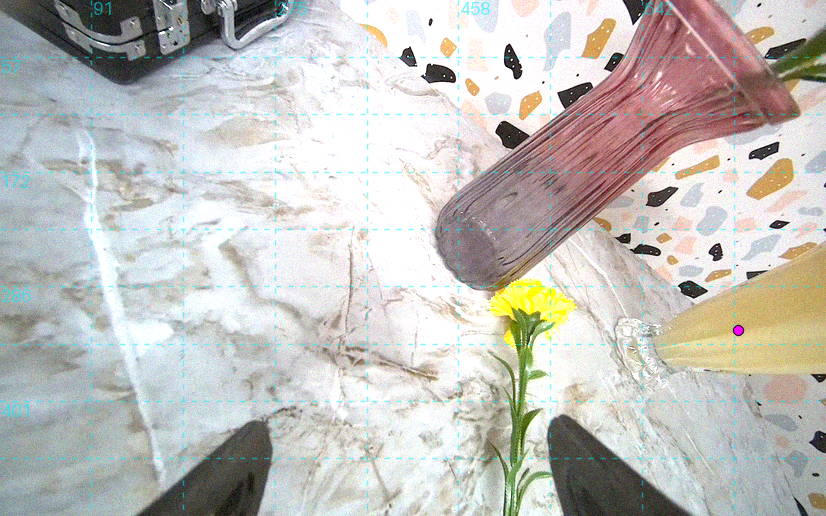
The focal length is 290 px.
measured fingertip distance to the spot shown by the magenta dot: 0.37 m
